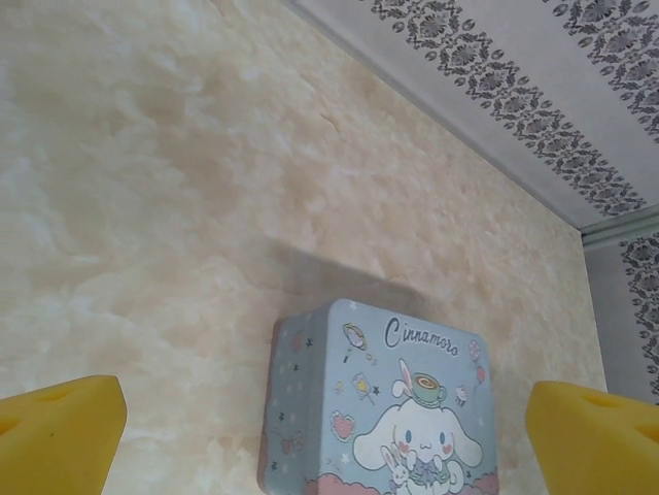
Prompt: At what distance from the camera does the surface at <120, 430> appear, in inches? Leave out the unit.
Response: 3.7

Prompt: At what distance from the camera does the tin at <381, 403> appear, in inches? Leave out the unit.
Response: 10.3

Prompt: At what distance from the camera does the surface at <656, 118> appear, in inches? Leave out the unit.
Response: 22.3

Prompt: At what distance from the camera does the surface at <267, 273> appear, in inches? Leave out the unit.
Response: 12.9

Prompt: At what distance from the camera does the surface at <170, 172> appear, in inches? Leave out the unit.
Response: 11.9

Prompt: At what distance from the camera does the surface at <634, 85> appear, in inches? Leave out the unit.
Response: 20.6

